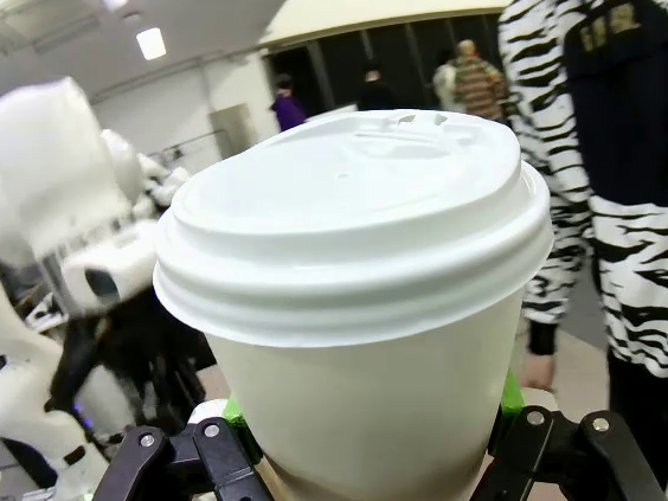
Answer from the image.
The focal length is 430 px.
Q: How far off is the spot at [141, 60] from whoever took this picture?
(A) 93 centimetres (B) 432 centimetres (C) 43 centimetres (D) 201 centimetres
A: (B) 432 centimetres
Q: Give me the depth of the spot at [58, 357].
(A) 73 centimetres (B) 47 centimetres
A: (A) 73 centimetres
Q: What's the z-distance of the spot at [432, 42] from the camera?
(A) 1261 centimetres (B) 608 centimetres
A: (B) 608 centimetres
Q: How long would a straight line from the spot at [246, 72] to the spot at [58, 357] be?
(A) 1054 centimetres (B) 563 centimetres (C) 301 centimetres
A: (B) 563 centimetres
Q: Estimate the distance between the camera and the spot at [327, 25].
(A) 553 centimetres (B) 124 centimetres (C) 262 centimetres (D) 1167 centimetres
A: (A) 553 centimetres
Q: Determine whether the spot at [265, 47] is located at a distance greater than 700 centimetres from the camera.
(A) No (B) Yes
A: (A) No
